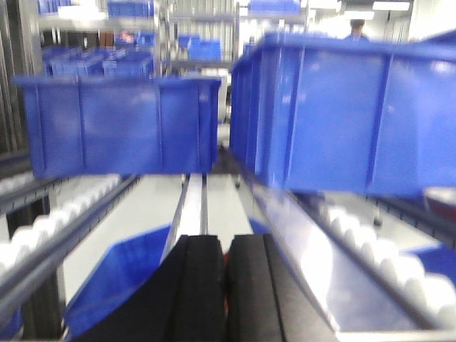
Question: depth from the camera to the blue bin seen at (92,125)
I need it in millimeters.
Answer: 603

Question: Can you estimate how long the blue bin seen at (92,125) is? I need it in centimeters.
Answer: 31.8

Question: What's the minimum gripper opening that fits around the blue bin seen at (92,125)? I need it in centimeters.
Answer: 16.4

